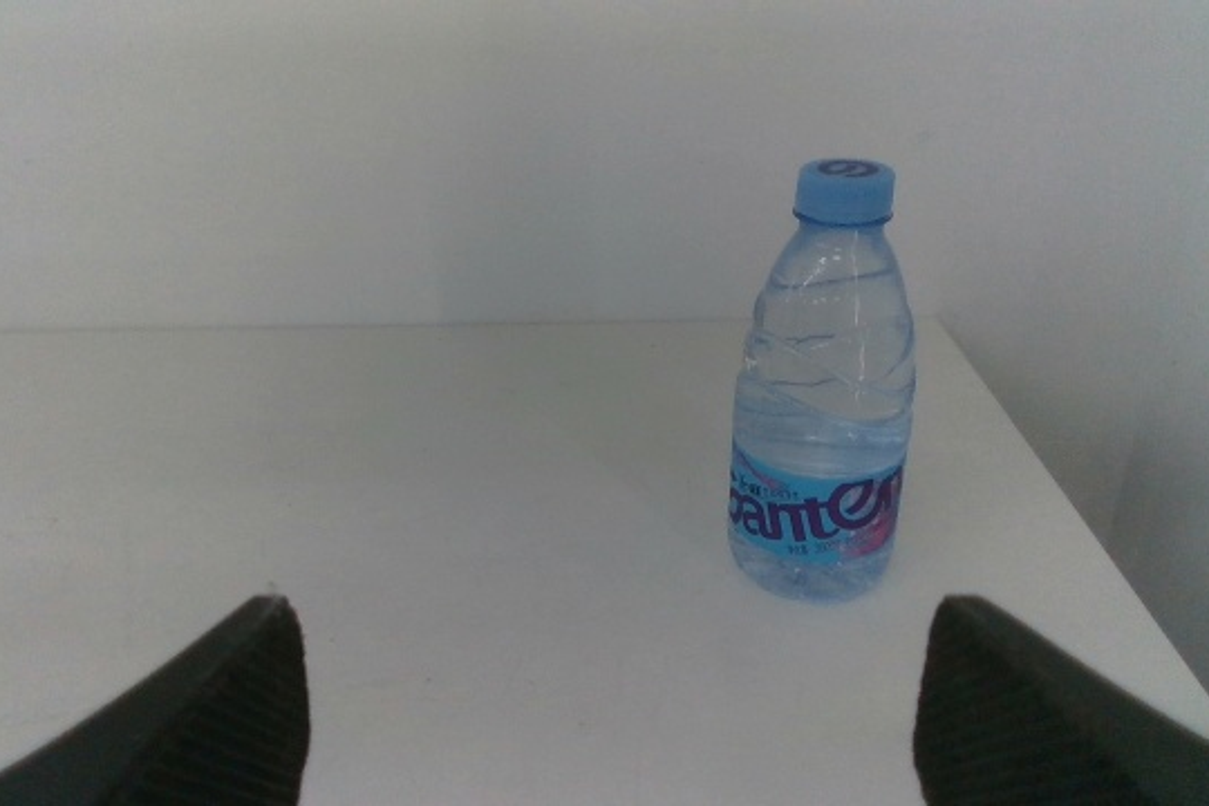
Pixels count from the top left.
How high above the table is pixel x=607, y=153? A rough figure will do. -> approx. 110 mm
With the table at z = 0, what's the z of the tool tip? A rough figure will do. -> approx. 174 mm
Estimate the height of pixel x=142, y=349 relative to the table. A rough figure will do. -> approx. 0 mm
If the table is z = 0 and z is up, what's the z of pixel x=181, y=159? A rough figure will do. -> approx. 110 mm
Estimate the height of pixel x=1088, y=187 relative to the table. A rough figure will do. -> approx. 85 mm
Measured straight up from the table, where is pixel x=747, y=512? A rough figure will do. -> approx. 36 mm
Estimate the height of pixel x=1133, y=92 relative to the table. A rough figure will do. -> approx. 139 mm
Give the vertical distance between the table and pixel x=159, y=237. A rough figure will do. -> approx. 62 mm
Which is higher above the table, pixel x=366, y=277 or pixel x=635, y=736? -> pixel x=366, y=277
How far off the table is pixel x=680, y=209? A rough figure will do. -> approx. 75 mm
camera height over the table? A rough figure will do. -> approx. 258 mm
